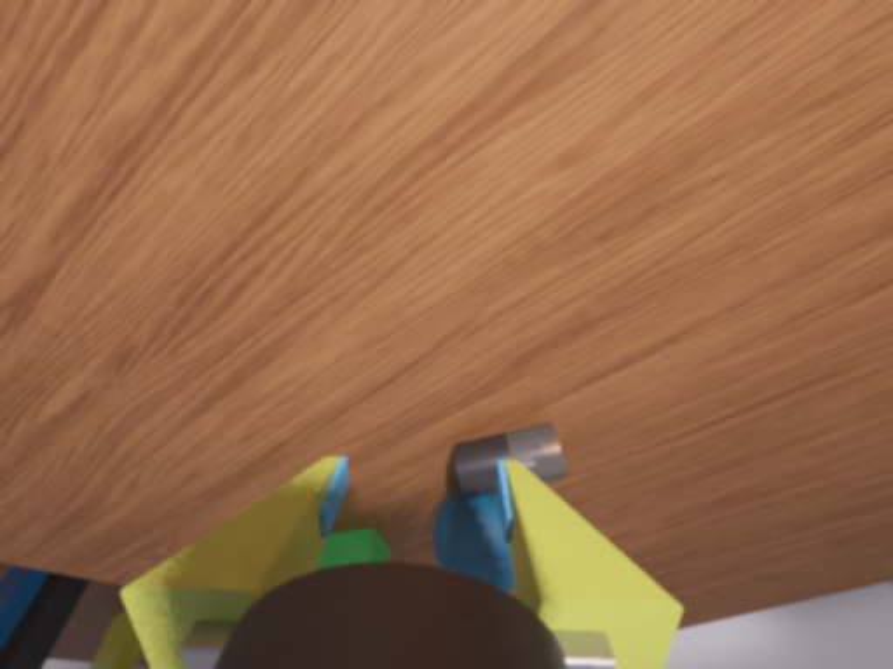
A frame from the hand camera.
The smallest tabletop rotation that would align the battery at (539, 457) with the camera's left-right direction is 16 deg.
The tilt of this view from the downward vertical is 41 deg.
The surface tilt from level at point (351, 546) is 90 deg.
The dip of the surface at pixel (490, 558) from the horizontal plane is 49 deg.
